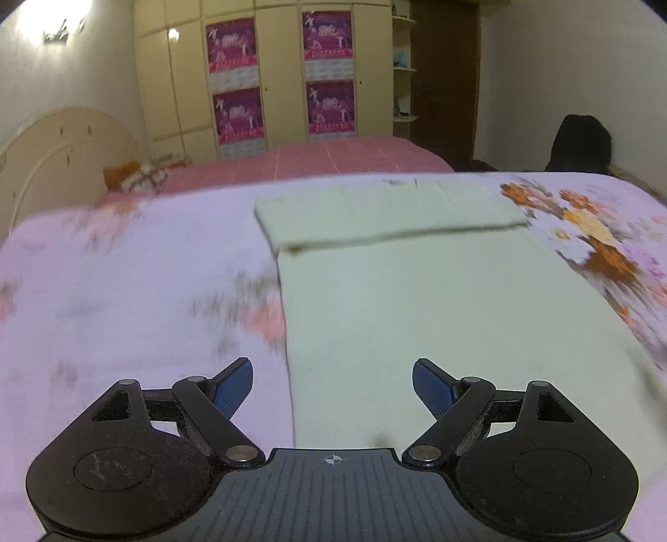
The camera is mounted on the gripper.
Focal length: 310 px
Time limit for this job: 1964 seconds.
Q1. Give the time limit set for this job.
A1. 1964 seconds

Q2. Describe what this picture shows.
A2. A two-fingered black gripper faces a pale cream cloth laid out on a floral sheet in a bedroom, with cream cupboards bearing pink posters and a dark chair in the background.

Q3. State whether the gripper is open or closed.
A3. The gripper is open.

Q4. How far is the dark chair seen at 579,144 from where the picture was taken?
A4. about 160.2 centimetres

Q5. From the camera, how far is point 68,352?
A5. about 23.9 centimetres

